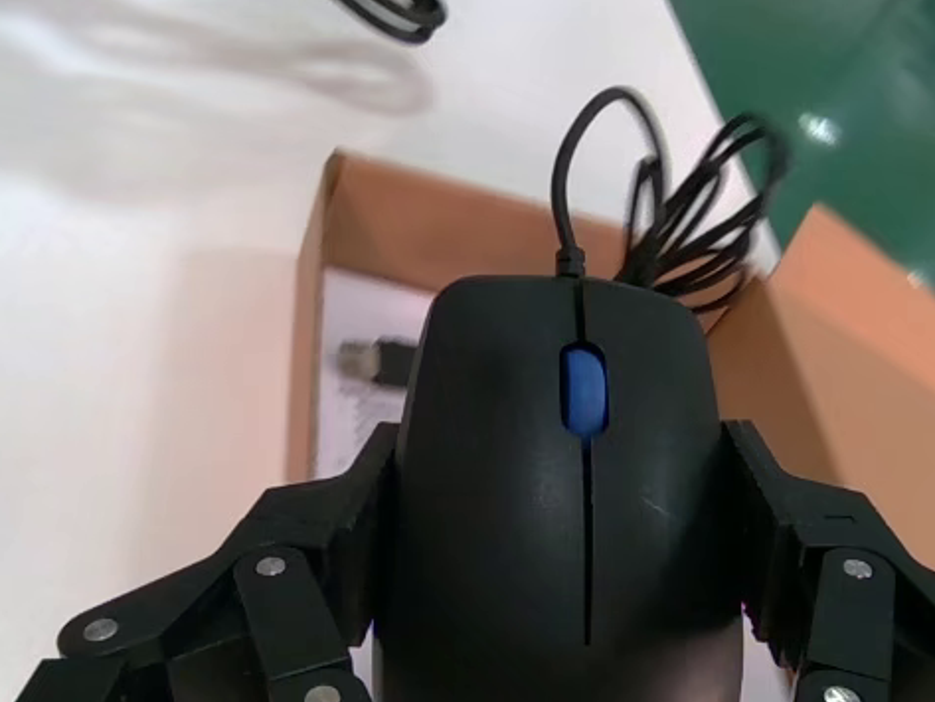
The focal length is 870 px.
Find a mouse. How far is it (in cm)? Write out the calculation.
Position in the image: (556, 604)
Edges: (386, 554), (724, 554)
Size in the image = 724 - 386 = 338 px
True size ≈ 5.3 cm
Depth = focal length * true size / size in the image = 870 * 5.3 / 338 = 13.6 cm
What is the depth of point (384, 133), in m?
0.40
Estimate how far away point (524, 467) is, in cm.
13.1
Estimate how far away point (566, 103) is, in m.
0.49
